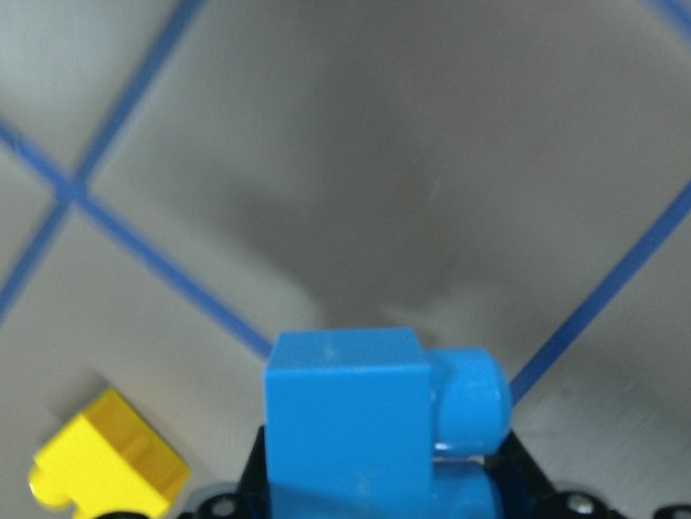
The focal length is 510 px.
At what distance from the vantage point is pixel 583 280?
0.260 metres

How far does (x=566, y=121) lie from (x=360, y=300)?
5.29 inches

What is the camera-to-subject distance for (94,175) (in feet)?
0.869

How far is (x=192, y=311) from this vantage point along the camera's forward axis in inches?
10.78

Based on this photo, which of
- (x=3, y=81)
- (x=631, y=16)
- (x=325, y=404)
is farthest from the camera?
(x=3, y=81)

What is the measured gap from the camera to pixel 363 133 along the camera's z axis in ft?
0.834

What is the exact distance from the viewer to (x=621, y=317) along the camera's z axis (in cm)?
26.2

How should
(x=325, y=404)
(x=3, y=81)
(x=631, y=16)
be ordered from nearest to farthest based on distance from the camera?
(x=325, y=404) → (x=631, y=16) → (x=3, y=81)

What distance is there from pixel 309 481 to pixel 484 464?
0.048 meters

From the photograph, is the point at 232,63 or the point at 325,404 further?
the point at 232,63

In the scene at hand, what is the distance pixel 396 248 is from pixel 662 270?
13.4cm

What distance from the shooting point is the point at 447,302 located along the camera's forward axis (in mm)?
266

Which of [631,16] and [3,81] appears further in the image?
[3,81]

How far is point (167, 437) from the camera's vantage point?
285 mm

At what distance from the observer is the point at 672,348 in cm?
26.3

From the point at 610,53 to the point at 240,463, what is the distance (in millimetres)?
284

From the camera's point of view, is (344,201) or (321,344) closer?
(321,344)

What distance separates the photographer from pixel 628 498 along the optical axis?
0.913ft

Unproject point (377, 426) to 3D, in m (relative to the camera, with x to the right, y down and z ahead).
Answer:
(0.007, 0.035, 0.108)

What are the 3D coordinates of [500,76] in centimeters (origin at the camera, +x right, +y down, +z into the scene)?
(7.4, -8.8, 24.6)

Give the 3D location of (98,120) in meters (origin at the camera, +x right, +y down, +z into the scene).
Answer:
(-0.124, -0.070, 0.260)

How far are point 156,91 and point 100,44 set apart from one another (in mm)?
35

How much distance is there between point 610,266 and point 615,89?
0.282 ft
